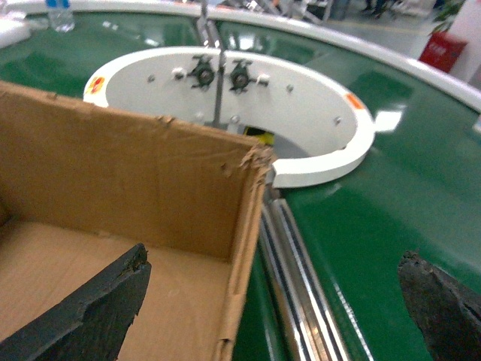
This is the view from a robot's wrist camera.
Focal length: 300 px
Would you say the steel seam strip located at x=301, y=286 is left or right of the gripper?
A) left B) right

B)

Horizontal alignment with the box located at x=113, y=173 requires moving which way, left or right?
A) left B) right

A)

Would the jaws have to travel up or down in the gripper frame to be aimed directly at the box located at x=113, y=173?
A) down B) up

A)

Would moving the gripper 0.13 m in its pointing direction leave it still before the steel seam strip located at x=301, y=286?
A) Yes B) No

A)

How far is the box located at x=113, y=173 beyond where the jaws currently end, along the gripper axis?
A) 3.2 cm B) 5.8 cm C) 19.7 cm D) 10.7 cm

C)

